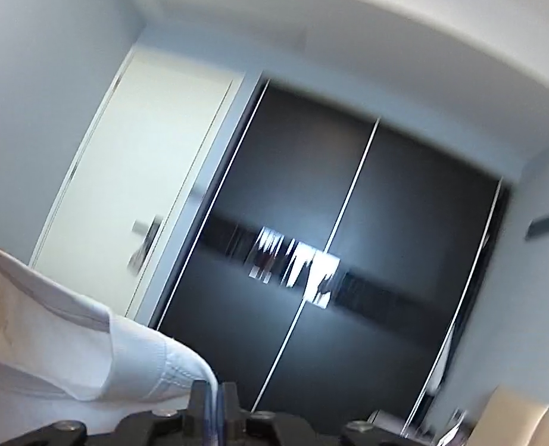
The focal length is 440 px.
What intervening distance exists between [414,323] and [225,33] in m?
2.289

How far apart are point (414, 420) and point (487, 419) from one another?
1.013m

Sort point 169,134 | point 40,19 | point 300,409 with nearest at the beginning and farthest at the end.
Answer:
1. point 40,19
2. point 300,409
3. point 169,134

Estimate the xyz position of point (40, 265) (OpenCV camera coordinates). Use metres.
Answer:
(-1.628, 0.267, 2.809)

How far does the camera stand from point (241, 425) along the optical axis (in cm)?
9.4

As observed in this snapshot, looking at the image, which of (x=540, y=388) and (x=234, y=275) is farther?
(x=234, y=275)

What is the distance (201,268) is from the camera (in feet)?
9.107

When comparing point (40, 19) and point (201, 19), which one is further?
point (201, 19)

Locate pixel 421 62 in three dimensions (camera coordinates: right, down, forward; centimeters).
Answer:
(85.2, -92.6, 234.1)

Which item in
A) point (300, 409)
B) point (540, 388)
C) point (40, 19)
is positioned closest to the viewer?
point (540, 388)

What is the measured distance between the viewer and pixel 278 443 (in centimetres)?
8.1

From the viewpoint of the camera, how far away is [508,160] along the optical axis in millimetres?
2760

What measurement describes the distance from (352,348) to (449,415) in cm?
74.5

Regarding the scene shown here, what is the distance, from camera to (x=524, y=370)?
1.739 m

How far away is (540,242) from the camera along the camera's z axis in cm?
209.3

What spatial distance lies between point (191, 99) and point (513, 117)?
2074 millimetres

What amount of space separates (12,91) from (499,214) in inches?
120.78

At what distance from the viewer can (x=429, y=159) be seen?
2830mm

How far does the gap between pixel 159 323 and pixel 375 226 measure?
1.506 meters

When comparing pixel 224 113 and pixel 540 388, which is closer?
pixel 540 388

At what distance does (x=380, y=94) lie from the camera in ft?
9.409

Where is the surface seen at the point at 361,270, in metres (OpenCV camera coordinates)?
(0.545, 0.282, 2.735)

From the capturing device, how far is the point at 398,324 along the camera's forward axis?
2.669 meters
